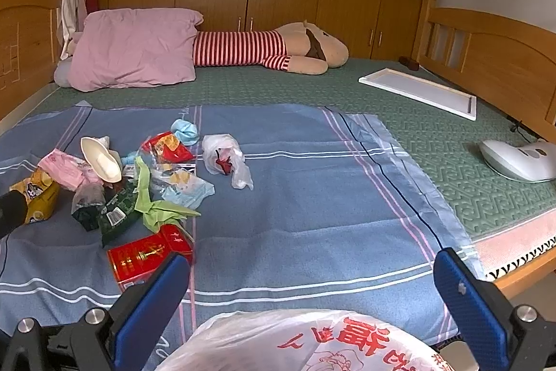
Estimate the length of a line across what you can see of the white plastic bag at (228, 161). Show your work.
Real size ≈ 6.8 cm
Endpoints: (208, 170), (244, 156)
Size in the image = √((244 - 208)² + (170 - 156)²) = 39 px
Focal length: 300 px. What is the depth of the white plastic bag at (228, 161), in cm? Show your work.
Depth = focal length · real size / size in the image = 300 · 6.8 / 39 = 52.3 cm
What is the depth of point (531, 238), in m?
0.46
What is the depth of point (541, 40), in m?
0.87
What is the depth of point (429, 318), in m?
0.34
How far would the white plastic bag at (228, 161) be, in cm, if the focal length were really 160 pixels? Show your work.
Depth = focal length · real size / size in the image = 160 · 6.8 / 39 = 27.9 cm
